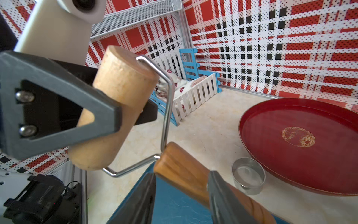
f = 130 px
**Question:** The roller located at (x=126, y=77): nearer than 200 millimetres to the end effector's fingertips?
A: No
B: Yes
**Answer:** B

